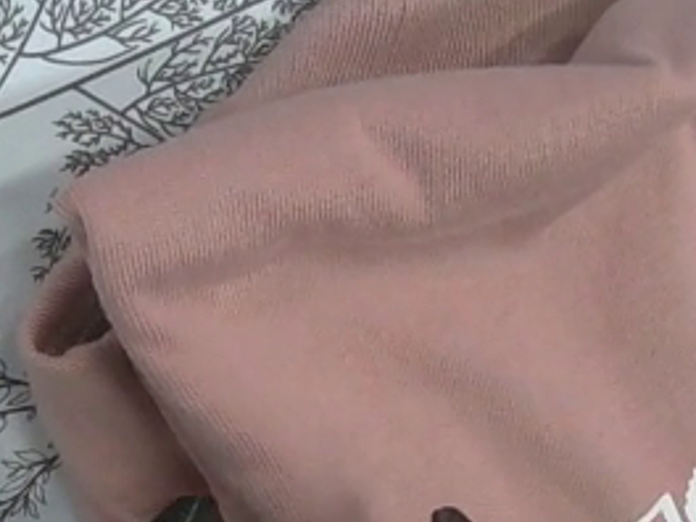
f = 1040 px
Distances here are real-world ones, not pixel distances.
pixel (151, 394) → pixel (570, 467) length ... 80 millimeters
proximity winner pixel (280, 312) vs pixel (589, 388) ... pixel (280, 312)
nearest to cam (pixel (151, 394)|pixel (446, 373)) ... pixel (151, 394)
